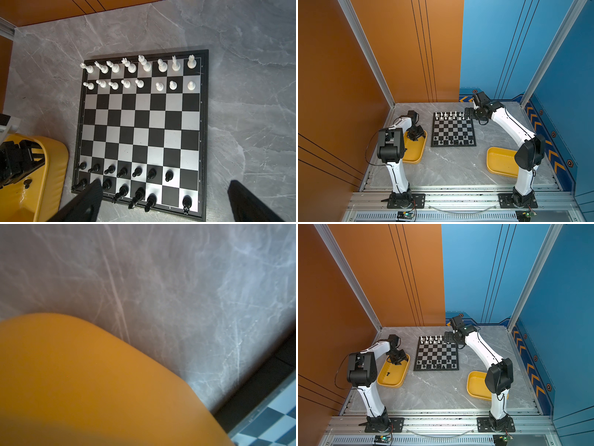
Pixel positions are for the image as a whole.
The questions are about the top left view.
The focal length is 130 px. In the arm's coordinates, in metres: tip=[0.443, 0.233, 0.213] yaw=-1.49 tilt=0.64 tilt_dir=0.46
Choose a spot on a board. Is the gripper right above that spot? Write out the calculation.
Board: at (142, 120)
Spot straight below the gripper: (186, 150)
Gap right in the image ≈ -0.098 m
Gap up in the image ≈ 0.057 m
Image right, in the arm's axes = (cos(yaw), sin(yaw)) = (cos(-1.49), sin(-1.49)) = (0.081, -0.997)
Image up, in the arm's axes = (-sin(yaw), cos(yaw)) = (0.997, 0.081)
Move = gap right * image right + gap up * image up = -0.098 * (0.081, -0.997) + 0.057 * (0.997, 0.081) = (0.049, 0.102) m
Goal = tip + move = (0.443, 0.233) + (0.049, 0.102) = (0.492, 0.335) m
Distance to move = sqrt(0.049^2 + 0.102^2) = 0.113 m
Lined up (within 0.02 m)? 0.113 >= 0.02, so no
